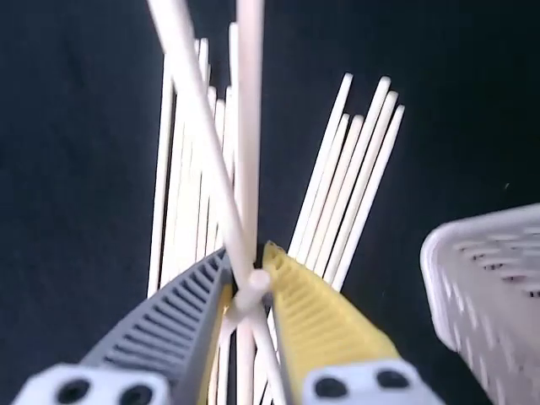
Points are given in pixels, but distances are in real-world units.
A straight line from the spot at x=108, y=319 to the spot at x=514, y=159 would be 259 mm long.
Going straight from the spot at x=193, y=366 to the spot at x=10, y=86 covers 237 mm.
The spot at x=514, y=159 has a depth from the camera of 207 mm.
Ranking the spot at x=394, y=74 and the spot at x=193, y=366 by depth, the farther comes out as the spot at x=394, y=74.
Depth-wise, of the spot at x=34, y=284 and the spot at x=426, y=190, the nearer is the spot at x=426, y=190.
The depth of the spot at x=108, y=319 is 247 mm.
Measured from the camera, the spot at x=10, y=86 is 238 mm away.
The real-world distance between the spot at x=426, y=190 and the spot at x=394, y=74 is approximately 66 mm.
